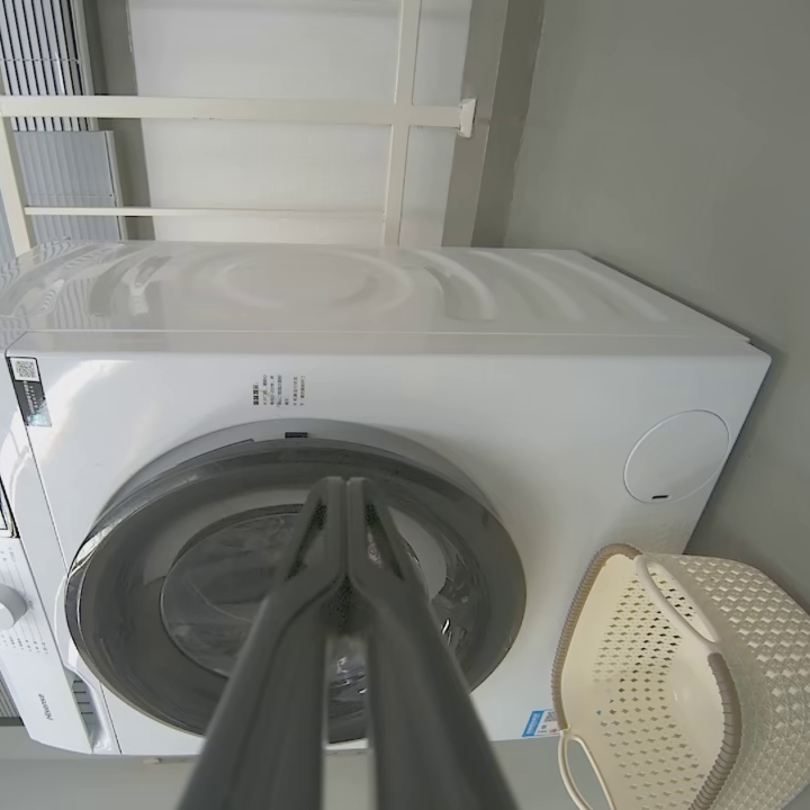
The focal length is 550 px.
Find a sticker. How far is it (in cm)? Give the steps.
Location: (21, 363)
Endpoints: (21, 358), (38, 426)
Apparent size = √((38 - 21)² + (426 - 358)²) = 70 px
Actual size ≈ 6.0 cm
Depth = focal length · actual size / apparent size = 550 · 6.0 / 70 = 47.1 cm
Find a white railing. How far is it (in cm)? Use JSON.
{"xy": [402, 114], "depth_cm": 105.9}
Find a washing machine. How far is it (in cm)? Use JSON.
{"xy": [146, 380], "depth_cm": 45.5}
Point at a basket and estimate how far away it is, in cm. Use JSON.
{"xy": [676, 721], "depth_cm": 60.7}
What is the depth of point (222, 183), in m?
1.148
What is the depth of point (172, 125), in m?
1.090
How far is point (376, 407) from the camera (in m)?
0.479
